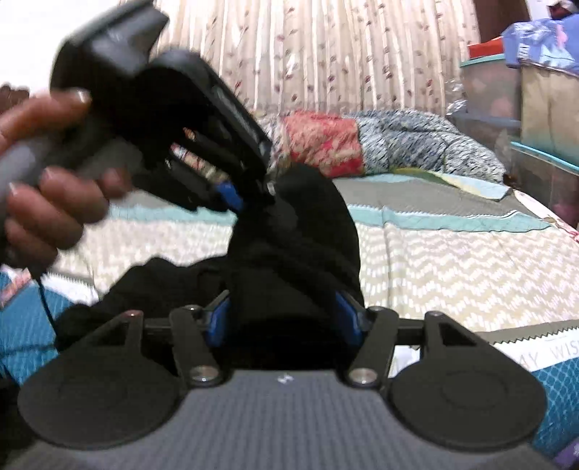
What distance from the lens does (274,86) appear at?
4.116 ft

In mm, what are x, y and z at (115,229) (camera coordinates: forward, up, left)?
(599, 9, 428)

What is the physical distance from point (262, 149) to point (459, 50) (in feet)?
4.97

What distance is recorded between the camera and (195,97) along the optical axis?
0.341 ft

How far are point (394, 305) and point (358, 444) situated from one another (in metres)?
0.27

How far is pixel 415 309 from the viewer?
0.27 metres

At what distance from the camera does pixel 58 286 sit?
0.36m

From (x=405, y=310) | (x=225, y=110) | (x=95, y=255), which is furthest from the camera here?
(x=95, y=255)

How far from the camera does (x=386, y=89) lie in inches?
45.48

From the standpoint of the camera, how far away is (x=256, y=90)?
127.3 centimetres

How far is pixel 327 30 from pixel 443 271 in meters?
1.29

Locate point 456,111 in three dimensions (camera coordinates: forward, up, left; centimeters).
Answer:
(108.0, 62.3, -89.2)

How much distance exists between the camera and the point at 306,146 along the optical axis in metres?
0.75

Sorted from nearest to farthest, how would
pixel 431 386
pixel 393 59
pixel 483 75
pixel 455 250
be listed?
pixel 431 386, pixel 455 250, pixel 483 75, pixel 393 59

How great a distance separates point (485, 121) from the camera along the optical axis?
0.81m

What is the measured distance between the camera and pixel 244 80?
1.26m

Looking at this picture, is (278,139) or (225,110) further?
(278,139)

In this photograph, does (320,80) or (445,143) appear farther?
(320,80)

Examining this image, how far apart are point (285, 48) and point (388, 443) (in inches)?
58.25

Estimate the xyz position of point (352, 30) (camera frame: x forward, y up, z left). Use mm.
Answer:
(1035, 1002, -346)

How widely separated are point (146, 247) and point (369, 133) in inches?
27.08

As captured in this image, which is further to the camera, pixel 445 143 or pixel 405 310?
pixel 445 143

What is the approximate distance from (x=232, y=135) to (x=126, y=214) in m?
0.71
